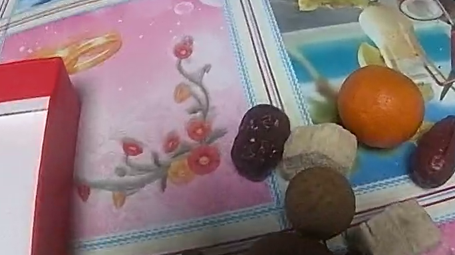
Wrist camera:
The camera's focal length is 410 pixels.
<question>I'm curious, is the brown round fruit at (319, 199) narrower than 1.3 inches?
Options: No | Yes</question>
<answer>Yes</answer>
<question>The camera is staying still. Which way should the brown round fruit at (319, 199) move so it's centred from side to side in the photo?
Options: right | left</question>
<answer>left</answer>
